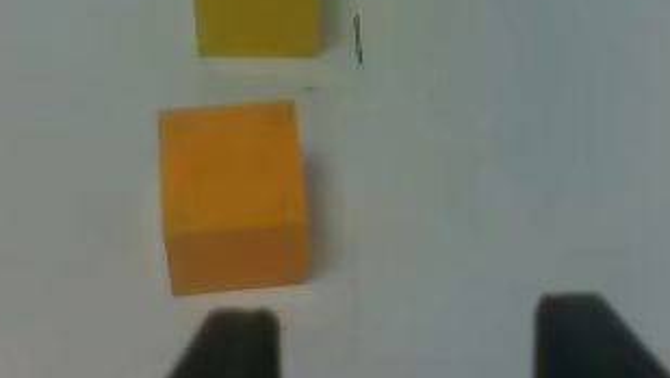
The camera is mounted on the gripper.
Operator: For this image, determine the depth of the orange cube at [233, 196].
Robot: 36 cm
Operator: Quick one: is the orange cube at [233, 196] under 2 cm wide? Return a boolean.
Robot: false
